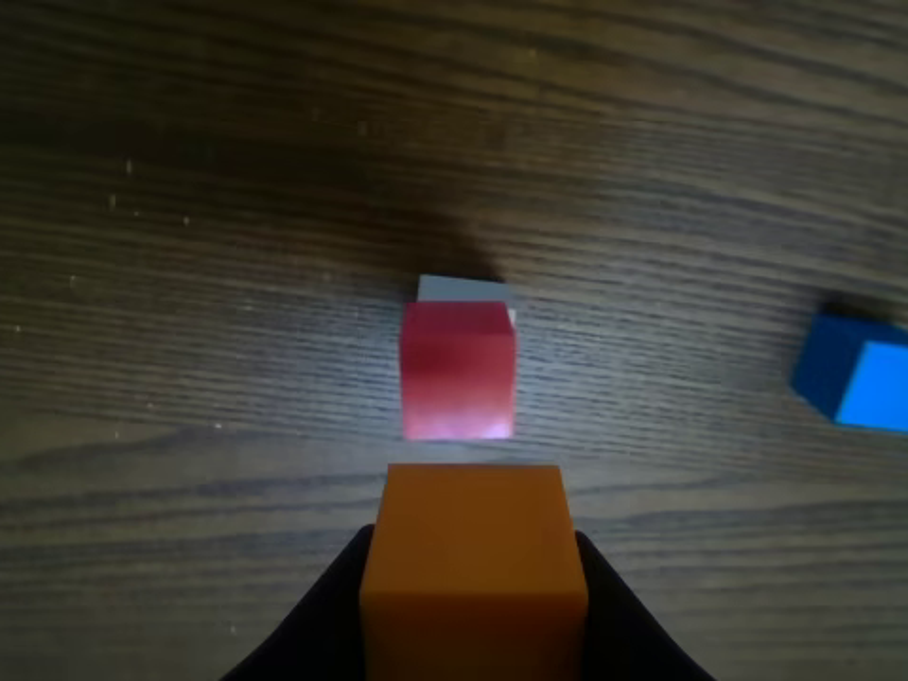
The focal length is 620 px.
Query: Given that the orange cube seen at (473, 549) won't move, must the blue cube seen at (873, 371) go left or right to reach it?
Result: Left
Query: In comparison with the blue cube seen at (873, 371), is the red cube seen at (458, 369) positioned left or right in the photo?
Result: Left
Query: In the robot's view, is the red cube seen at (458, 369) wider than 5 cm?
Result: No
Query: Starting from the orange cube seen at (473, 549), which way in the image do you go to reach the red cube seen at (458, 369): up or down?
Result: Up
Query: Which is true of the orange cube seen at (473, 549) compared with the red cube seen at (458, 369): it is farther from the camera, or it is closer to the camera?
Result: Closer
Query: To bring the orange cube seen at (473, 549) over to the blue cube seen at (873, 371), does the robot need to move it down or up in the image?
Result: Up
